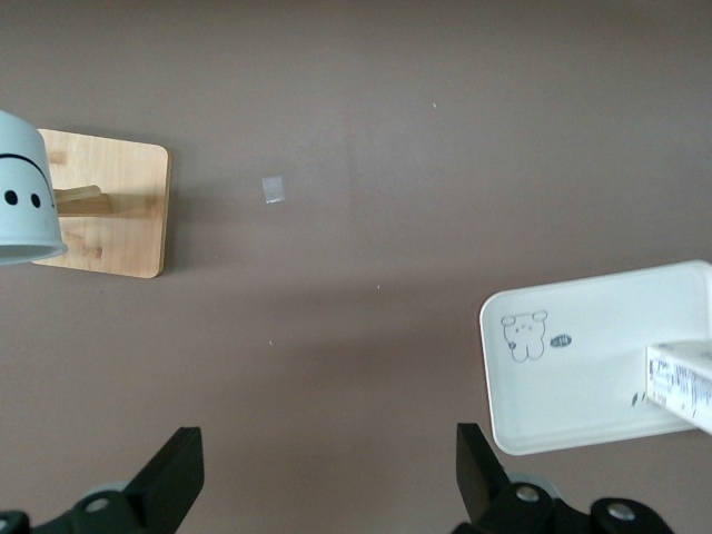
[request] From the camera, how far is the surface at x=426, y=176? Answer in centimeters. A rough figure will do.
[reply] 52 centimeters
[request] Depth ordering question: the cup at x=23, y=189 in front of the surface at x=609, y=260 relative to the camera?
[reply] yes
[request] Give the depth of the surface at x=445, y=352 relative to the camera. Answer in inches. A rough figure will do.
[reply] 22 inches
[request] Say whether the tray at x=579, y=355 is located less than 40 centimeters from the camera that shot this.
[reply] no
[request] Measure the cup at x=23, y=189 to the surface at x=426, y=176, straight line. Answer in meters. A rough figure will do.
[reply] 0.39 meters
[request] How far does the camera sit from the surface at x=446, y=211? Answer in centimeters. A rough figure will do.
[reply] 53 centimeters
